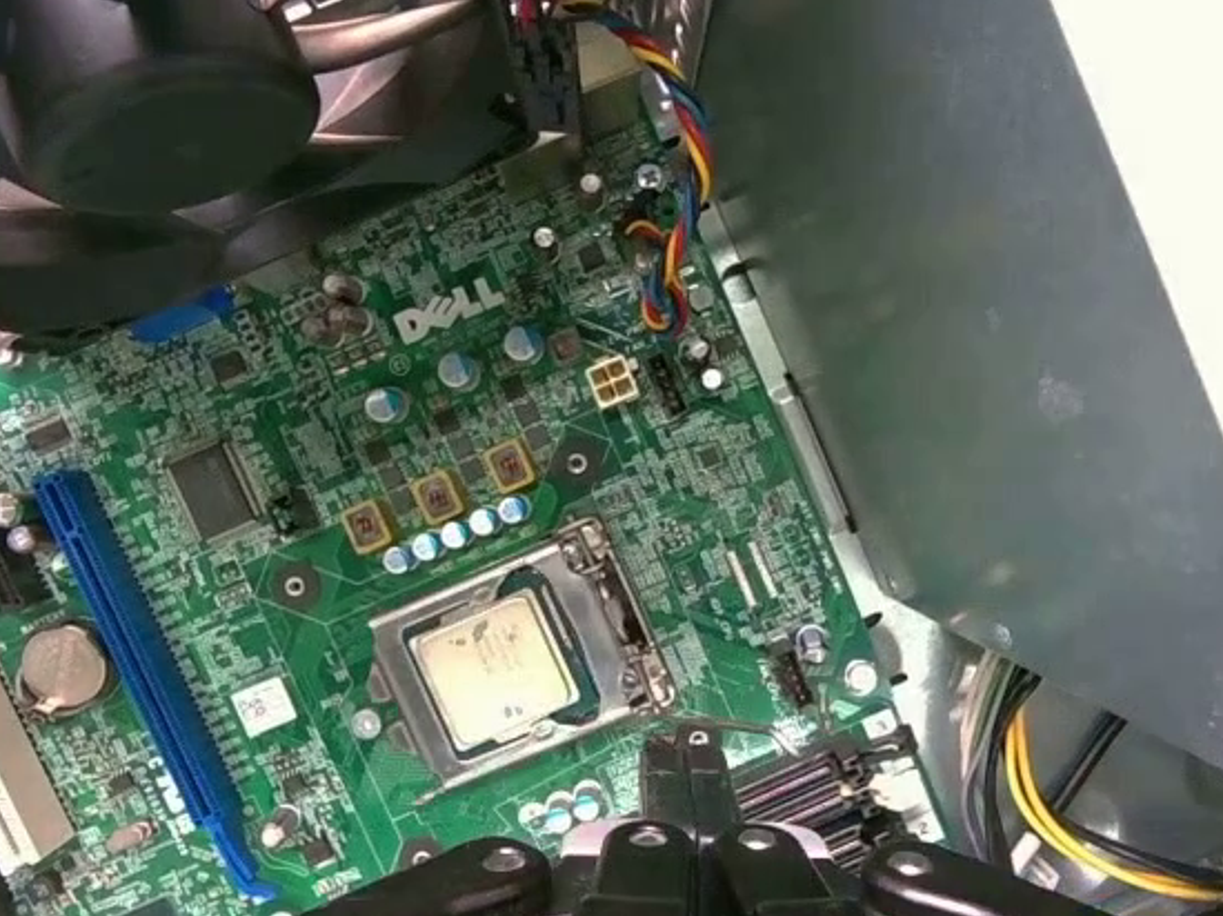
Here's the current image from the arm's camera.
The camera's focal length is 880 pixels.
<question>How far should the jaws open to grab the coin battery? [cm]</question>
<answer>2.2</answer>
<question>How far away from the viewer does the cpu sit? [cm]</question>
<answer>21.2</answer>
